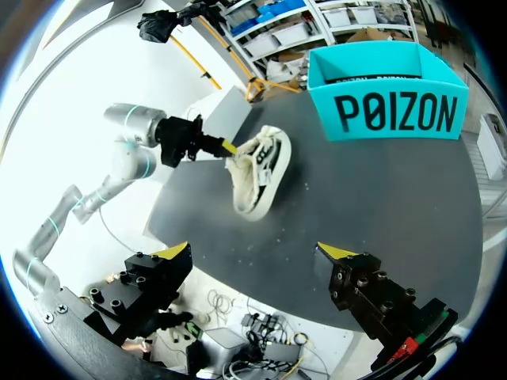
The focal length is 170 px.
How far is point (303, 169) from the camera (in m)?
0.386
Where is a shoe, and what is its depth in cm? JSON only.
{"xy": [259, 164], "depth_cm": 36.3}
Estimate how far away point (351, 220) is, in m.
0.267
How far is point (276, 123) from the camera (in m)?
0.530
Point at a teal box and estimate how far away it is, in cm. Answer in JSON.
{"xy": [374, 89], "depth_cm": 20.7}
